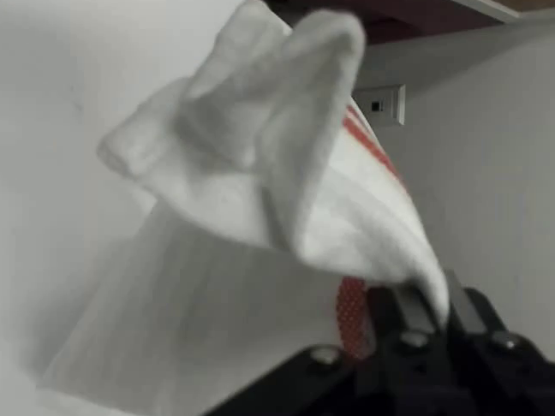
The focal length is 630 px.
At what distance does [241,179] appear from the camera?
0.156 meters

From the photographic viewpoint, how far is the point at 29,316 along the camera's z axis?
1.443 ft

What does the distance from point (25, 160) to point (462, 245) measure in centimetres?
72.2

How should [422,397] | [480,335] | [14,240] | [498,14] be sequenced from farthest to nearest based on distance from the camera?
1. [498,14]
2. [14,240]
3. [480,335]
4. [422,397]

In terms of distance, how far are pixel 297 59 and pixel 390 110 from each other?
3.232 feet

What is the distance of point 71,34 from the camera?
457 mm

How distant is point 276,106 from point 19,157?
0.333m

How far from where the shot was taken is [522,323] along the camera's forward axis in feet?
2.979

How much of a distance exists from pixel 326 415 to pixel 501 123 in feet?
3.019

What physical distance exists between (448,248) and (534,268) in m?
0.145

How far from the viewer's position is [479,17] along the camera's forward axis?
3.116 feet

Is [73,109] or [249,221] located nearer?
[249,221]

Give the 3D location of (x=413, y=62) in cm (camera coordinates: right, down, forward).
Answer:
(23.2, -24.9, 107.9)

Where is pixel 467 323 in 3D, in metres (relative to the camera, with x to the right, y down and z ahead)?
(0.042, 0.026, 0.138)

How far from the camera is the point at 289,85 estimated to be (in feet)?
0.482

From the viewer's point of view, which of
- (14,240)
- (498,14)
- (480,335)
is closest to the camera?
(480,335)

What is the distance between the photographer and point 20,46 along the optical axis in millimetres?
432

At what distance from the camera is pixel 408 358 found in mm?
121

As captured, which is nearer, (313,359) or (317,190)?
(313,359)

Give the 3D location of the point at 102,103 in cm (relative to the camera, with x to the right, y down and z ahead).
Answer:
(-12.8, -7.7, 47.5)

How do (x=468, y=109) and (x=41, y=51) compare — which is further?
(x=468, y=109)

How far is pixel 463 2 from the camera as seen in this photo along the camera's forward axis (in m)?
0.868

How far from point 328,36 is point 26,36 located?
1.158 ft
